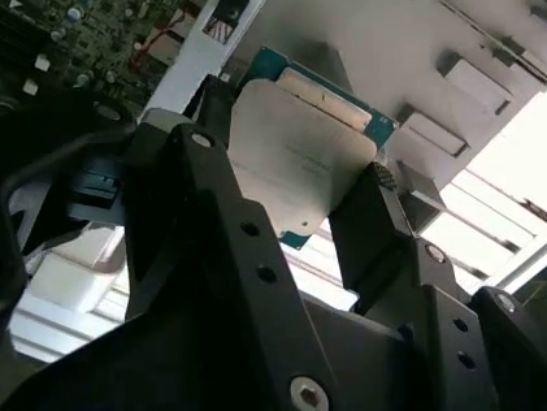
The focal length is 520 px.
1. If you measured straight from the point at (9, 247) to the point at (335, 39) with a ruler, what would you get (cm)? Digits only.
31.4
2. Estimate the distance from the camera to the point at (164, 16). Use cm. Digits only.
32.1
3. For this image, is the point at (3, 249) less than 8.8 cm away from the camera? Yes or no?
yes
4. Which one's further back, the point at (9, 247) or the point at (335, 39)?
point at (335, 39)
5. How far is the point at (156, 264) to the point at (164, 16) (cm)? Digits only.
26.2
